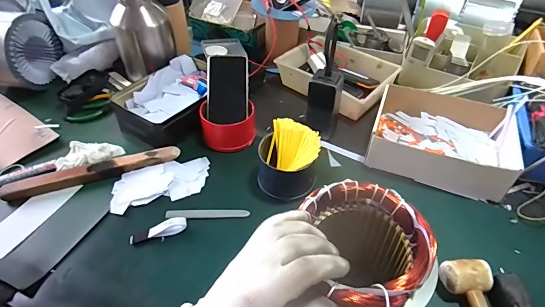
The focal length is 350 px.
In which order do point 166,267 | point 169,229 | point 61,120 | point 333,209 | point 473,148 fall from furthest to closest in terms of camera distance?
point 61,120
point 473,148
point 169,229
point 166,267
point 333,209

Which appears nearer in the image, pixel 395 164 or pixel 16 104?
pixel 395 164

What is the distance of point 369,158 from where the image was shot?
0.625 metres

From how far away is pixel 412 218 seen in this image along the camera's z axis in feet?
1.159

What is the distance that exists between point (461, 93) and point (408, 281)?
584 mm

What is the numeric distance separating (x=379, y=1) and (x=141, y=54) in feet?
2.126

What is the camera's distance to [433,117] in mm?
697

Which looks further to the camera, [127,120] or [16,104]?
[16,104]

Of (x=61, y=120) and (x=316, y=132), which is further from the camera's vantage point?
(x=61, y=120)

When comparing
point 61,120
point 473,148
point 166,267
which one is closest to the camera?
point 166,267

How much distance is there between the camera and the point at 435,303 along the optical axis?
0.461 meters

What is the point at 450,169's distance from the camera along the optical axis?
22.83 inches

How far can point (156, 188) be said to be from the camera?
596 millimetres

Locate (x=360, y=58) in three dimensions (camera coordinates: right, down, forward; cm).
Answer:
(21.2, -22.9, 83.3)

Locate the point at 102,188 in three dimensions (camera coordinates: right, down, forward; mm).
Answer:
(-288, 60, 602)

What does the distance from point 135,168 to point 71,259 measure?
17.7 cm

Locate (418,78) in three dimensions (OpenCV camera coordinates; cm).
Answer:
(34.0, -17.3, 79.8)

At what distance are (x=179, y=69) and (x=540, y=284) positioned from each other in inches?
30.04

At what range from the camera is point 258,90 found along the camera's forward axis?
86.1cm

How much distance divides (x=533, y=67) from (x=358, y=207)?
1.924 ft

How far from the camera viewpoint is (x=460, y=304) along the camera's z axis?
45.6 cm

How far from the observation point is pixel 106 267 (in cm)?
51.3

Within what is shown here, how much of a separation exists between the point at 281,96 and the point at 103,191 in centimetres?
42.3
